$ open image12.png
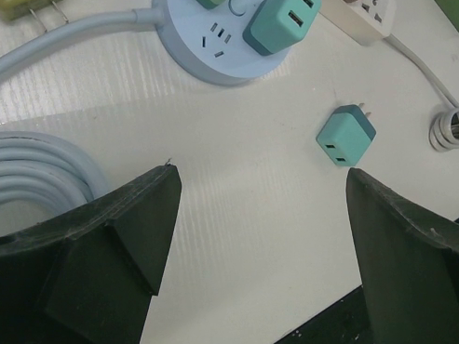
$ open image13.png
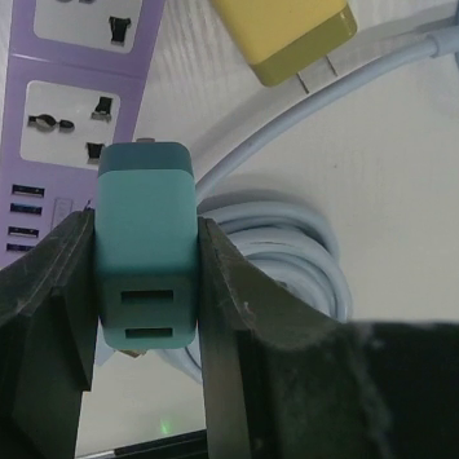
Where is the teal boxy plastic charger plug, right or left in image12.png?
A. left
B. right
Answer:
B. right
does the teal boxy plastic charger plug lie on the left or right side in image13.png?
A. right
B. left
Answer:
B. left
